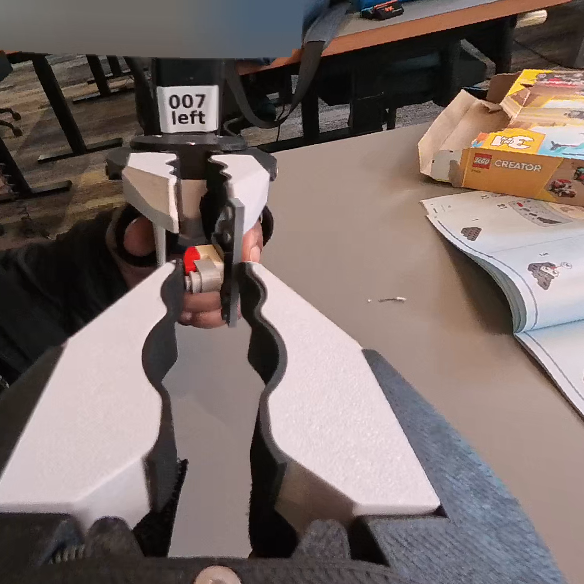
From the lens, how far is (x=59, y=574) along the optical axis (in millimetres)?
46

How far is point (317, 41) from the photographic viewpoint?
904 mm

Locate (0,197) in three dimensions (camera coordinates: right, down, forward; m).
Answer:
(-1.718, -0.561, 2.218)

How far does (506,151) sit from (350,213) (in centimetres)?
14.7

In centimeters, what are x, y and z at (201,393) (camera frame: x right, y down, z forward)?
(-7.3, 7.9, 31.9)

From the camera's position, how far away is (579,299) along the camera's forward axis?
1.073 feet

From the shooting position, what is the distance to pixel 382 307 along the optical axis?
371 millimetres

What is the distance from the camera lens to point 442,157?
468 mm

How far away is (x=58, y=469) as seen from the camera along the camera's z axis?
6.2 cm

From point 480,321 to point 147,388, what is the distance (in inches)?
12.66

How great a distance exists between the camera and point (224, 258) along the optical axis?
0.150 metres

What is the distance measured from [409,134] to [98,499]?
59.6cm

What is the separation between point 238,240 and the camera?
0.149 m

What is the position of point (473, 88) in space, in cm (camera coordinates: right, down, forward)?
(49.2, -57.5, 132.3)

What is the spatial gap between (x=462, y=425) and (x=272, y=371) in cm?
23.2

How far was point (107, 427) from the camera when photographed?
0.231ft
